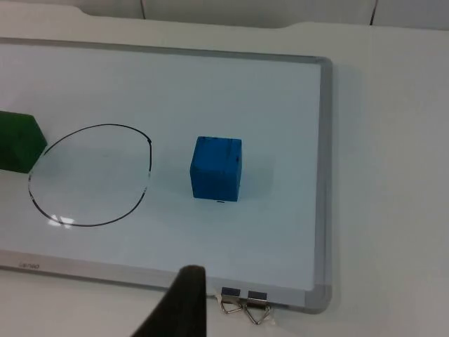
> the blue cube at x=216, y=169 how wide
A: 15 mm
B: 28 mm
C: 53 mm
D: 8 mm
C: 53 mm
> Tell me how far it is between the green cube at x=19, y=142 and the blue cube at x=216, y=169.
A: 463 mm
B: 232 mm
B: 232 mm
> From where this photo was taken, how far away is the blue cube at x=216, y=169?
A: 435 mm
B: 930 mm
A: 435 mm
